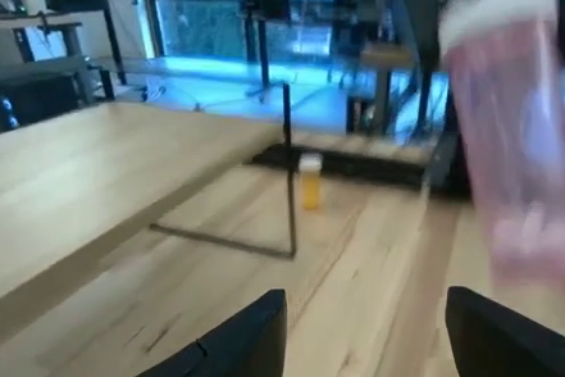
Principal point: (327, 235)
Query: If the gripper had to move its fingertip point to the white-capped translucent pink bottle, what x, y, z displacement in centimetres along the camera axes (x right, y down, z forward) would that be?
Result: (2.6, -6.2, -2.2)
